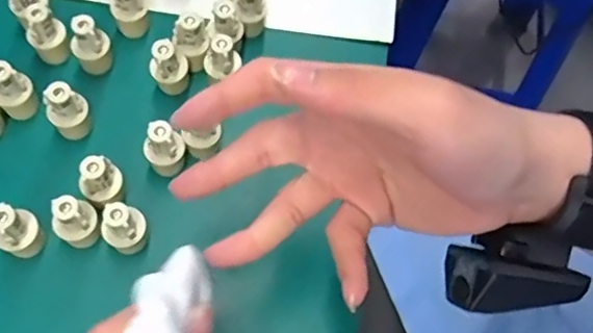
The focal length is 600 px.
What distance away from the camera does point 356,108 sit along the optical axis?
220mm

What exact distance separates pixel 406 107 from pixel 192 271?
113 mm

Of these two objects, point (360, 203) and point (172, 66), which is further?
point (172, 66)

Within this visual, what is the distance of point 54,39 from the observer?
1.272 ft

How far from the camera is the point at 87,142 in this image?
1.265 ft

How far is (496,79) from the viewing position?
128.7cm

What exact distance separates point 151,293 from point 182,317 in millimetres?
16

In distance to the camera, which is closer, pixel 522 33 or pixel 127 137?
pixel 127 137

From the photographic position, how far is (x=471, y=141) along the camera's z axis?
22.4cm

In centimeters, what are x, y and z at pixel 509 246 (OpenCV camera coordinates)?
(9.8, 3.7, 27.8)

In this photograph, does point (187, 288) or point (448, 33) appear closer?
point (187, 288)

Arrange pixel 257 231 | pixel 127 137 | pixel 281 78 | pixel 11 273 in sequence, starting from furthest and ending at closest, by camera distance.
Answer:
pixel 127 137
pixel 11 273
pixel 257 231
pixel 281 78

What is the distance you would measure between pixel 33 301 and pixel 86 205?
6.7 cm

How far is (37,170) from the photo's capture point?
1.234 feet

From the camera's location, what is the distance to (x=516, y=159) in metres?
0.234

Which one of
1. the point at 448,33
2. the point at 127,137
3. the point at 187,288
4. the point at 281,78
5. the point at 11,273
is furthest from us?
the point at 448,33

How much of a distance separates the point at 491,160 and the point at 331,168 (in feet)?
0.247

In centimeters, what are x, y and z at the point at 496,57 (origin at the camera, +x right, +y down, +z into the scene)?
(42.4, -23.0, 127.6)

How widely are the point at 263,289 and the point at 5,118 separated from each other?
197mm

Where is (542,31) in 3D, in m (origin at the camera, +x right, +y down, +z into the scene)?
(0.508, -0.278, 1.243)

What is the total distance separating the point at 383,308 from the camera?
0.492 metres

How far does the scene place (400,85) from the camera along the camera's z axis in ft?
0.730

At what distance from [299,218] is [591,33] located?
120.4cm
